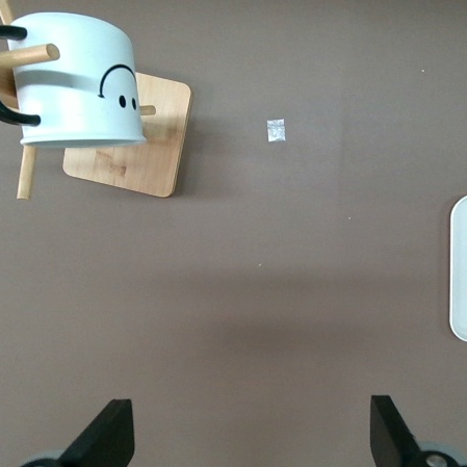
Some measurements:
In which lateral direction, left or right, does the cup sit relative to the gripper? left
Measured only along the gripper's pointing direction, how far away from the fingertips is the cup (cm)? around 14.1 centimeters
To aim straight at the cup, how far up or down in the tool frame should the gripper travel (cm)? 16.4 centimeters up
